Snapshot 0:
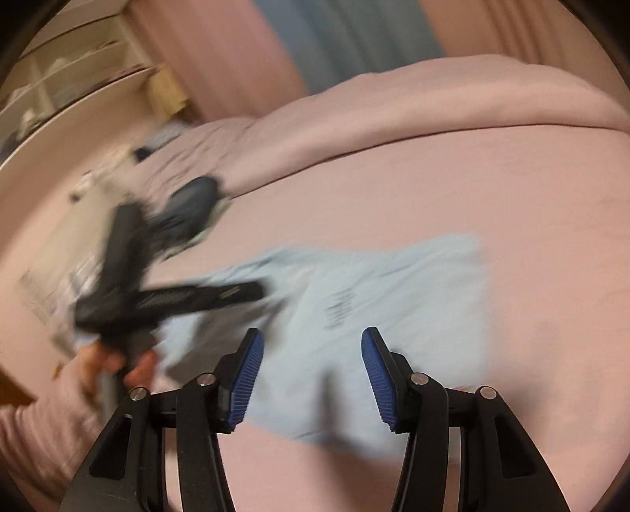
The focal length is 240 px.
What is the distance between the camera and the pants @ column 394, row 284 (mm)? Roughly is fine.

207 mm.

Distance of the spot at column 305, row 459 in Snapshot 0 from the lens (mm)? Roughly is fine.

130 mm.

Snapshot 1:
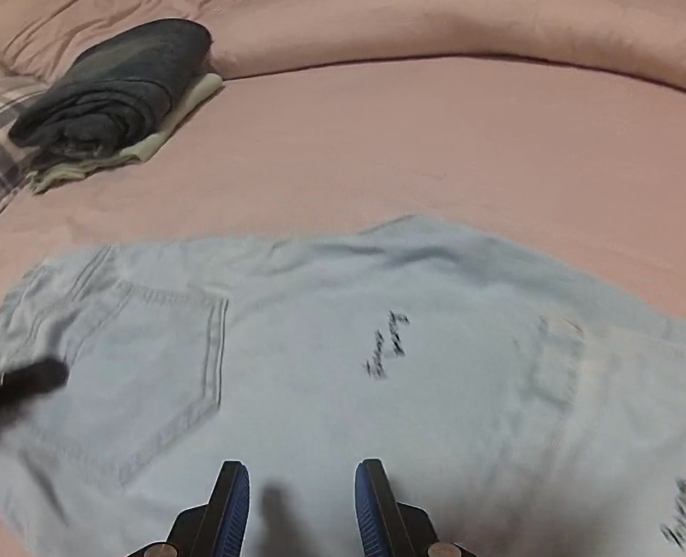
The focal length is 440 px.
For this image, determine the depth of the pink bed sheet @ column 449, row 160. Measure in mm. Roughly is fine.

274 mm.

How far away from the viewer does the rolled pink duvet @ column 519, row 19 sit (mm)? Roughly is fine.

370 mm.

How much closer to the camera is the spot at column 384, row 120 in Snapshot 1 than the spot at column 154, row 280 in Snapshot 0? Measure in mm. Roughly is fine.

223 mm.

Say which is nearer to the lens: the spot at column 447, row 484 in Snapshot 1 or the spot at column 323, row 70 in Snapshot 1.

The spot at column 447, row 484 in Snapshot 1.

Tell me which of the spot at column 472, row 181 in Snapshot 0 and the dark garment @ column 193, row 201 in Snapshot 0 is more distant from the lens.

The dark garment @ column 193, row 201 in Snapshot 0.

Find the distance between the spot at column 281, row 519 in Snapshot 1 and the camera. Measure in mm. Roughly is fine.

126 mm.

